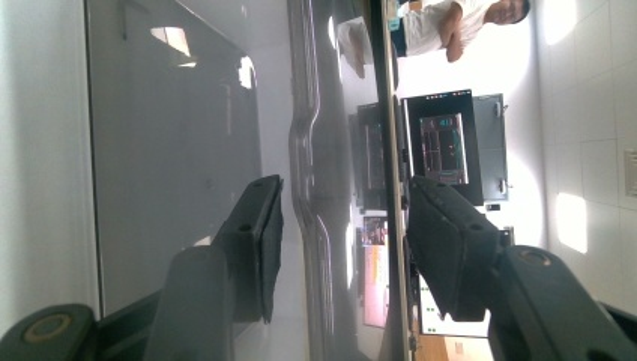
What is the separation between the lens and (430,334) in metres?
1.66

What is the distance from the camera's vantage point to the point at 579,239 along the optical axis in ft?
10.34

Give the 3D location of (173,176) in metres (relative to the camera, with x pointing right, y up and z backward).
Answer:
(-0.082, 0.002, -0.185)

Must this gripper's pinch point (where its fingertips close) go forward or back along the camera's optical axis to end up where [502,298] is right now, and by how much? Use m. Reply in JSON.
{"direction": "back", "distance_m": 0.049}

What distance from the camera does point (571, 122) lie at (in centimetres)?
312.6

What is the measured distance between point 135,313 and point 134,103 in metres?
0.13

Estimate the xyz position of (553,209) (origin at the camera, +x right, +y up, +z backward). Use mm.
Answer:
(2578, -328, -3543)

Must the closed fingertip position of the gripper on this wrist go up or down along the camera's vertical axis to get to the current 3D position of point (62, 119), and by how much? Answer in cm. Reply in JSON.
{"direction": "up", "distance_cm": 3.0}

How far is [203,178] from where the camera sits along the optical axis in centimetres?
21.1

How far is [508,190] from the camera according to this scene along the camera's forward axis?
3.86 metres

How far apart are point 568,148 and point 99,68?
13.100 ft

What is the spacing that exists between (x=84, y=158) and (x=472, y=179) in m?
1.73

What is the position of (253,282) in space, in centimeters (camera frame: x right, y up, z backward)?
(-1.4, -2.3, -7.3)

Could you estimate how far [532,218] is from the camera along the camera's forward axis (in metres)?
3.78

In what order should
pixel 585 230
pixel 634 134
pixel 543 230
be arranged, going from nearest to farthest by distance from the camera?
pixel 634 134 < pixel 585 230 < pixel 543 230

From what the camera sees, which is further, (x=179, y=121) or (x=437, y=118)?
(x=437, y=118)

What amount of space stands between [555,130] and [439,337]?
112.84 inches

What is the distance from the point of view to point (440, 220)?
78 millimetres

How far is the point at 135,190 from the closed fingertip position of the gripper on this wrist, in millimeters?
108

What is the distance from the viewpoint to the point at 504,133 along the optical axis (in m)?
3.82

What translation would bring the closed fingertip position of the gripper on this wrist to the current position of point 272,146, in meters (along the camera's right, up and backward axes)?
(-0.050, 0.037, -0.187)

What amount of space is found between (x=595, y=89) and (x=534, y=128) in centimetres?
93.8

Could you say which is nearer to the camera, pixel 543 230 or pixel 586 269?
pixel 586 269

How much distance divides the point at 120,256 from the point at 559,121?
161.45 inches

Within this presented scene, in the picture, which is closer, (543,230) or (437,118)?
(437,118)

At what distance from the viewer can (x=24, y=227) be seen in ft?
0.37

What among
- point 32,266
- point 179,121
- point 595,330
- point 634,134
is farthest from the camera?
point 634,134
